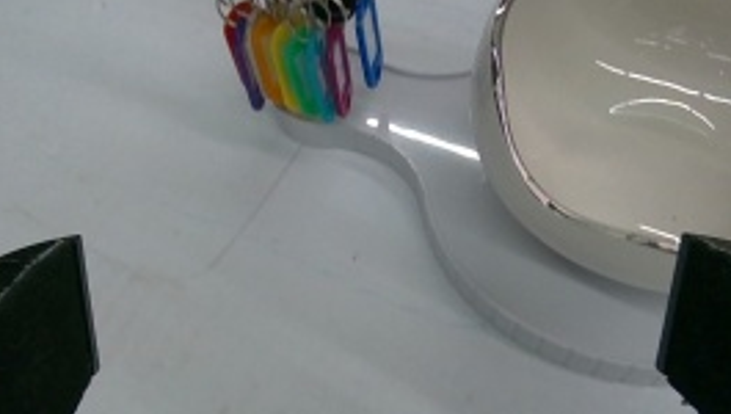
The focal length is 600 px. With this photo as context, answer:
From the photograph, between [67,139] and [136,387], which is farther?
[67,139]

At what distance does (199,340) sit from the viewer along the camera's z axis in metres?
0.245

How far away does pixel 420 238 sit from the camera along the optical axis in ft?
0.865

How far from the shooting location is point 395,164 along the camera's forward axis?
281 mm

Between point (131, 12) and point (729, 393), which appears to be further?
point (131, 12)

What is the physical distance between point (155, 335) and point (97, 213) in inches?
3.13

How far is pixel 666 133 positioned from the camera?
245 mm

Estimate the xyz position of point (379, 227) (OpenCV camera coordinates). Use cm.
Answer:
(0.5, 0.9, 26.9)

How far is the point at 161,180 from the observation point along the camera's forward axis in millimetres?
298

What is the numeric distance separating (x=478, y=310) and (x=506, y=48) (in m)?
0.099

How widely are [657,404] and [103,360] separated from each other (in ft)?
0.706

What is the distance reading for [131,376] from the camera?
0.781 ft

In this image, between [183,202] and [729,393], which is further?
[183,202]

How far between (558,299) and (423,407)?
64 millimetres

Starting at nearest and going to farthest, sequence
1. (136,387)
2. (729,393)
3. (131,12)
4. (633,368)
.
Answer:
(729,393), (633,368), (136,387), (131,12)

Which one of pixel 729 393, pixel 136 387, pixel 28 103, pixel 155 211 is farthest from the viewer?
pixel 28 103

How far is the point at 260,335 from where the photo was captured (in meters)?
0.244

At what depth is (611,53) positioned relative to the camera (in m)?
0.242

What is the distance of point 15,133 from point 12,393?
314 millimetres

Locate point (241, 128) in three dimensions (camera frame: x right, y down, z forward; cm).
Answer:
(-6.6, -4.1, 31.3)

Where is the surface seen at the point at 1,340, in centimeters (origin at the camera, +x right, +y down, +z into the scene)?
(-4.2, 1.5, 6.4)

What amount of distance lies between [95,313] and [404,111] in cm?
17.0

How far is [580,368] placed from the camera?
222 millimetres
